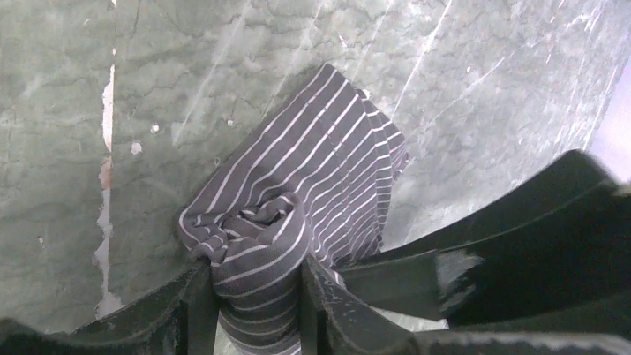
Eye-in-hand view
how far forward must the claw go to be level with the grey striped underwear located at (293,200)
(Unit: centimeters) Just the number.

1.0

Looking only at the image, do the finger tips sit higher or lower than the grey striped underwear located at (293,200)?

lower

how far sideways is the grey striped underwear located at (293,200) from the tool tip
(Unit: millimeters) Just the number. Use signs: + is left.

-13

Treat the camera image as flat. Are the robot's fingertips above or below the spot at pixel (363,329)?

above

